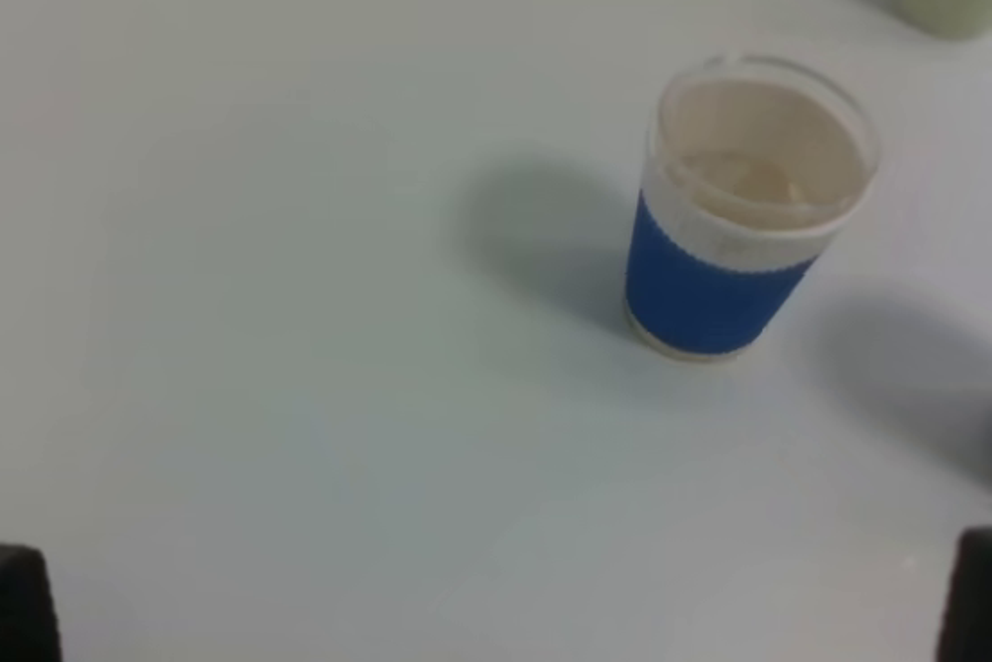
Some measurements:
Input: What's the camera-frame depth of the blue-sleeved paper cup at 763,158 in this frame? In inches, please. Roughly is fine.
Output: Approximately 14 inches.
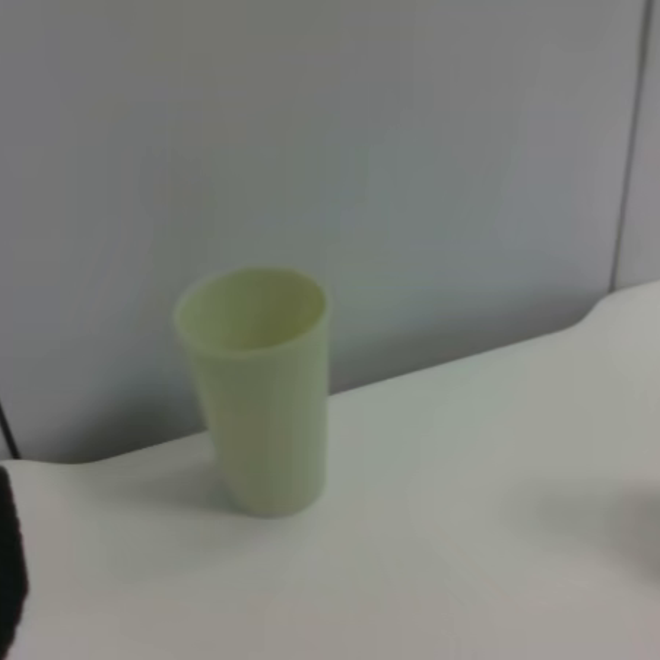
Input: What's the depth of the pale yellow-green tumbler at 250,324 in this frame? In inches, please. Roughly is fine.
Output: Approximately 18 inches.
